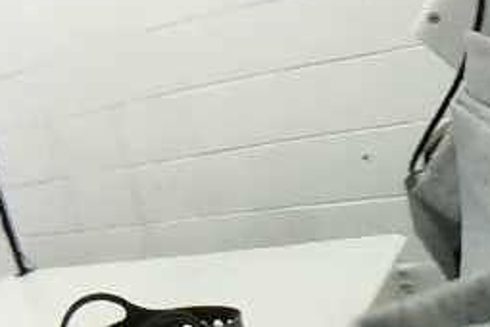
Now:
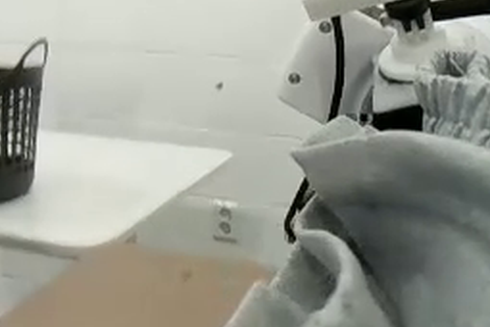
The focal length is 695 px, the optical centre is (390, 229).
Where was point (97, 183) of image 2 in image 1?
[289, 312]
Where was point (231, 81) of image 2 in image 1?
[378, 153]
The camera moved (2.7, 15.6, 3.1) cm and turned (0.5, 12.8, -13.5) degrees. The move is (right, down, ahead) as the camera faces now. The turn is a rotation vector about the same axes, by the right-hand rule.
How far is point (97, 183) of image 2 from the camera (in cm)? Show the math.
Match in image 1: (289, 312)
Lens distortion: too large to triangulate
Depth by eye ≈ 109.8 cm
